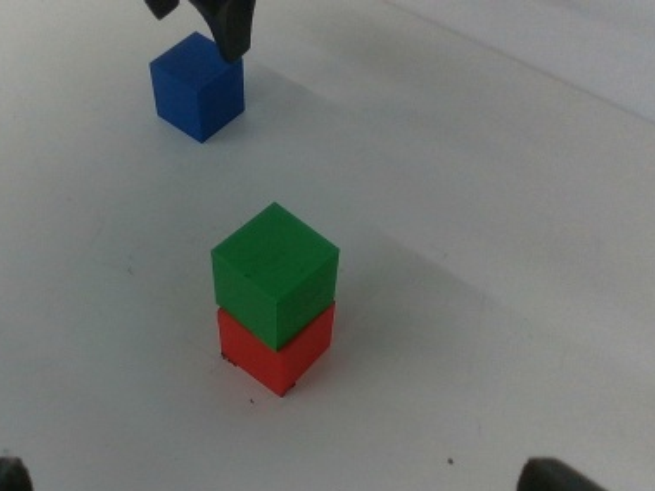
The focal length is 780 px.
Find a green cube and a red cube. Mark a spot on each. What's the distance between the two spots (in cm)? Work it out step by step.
Green cube: pixel (273, 260), depth ≈ 40.0 cm
Red cube: pixel (273, 365), depth ≈ 44.8 cm
Difference in the image plane ≈ 5.8 cm
Depth difference = 44.8 − 40.0 = 4.8 cm
Distance = √(difference in the image plane² + depth difference²) = √(5.8² + 4.8²) = 7.5 cm
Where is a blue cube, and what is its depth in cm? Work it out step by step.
Position in the image: (197, 80)
Edge pixels: (171, 49), (227, 124)
Apparent size = √((227 − 171)² + (124 − 49)²) = 94 px
True size ≈ 6.8 cm
Depth = focal length × true size ÷ apparent size = 780 × 6.8 ÷ 94 = 56.4 cm
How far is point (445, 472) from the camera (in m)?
0.445
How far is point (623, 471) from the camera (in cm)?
44.3
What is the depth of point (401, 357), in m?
0.488
